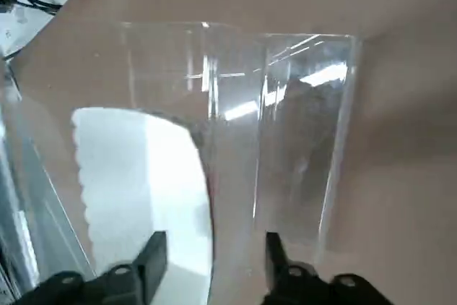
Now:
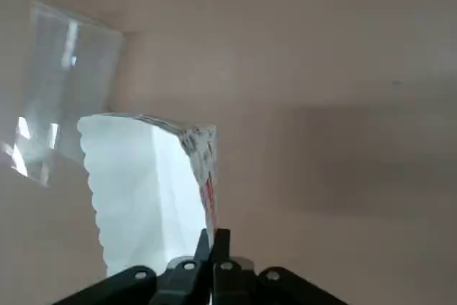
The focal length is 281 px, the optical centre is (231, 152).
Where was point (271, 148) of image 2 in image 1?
out of view
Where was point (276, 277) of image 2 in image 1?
on the gripper
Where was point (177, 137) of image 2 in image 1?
moved
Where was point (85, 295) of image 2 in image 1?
on the gripper
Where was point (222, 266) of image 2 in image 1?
on the gripper
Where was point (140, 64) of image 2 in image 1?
[405, 82]
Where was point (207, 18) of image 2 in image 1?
out of view
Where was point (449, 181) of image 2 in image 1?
out of view
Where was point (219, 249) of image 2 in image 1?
on the gripper
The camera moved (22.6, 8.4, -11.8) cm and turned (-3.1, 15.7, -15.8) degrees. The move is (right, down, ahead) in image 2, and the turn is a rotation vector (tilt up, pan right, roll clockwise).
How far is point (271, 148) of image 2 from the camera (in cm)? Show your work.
Same point in image 1: out of view, so can't triangulate
Estimated depth ≈ 36.9 cm
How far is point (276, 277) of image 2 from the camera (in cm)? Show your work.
Same point in image 1: it moves with the camera, so can't triangulate
Estimated depth ≈ 10.1 cm
